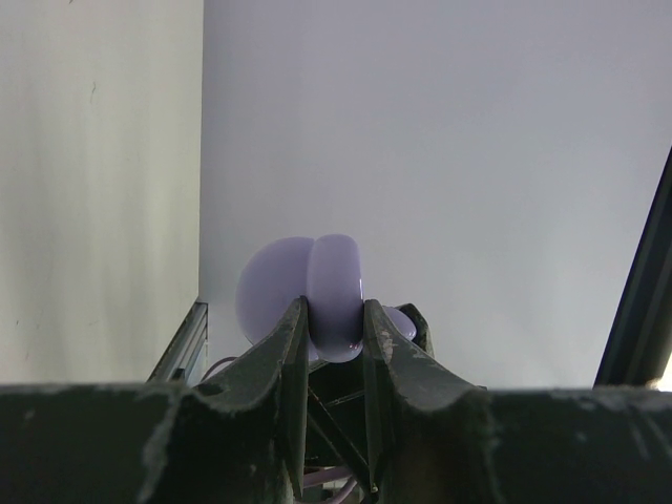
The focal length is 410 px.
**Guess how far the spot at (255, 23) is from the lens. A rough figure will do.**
68 centimeters

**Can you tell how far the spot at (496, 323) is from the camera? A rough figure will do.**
87 centimeters

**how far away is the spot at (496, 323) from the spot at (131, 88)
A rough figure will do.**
78 centimeters

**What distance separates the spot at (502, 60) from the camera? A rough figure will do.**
73 centimeters

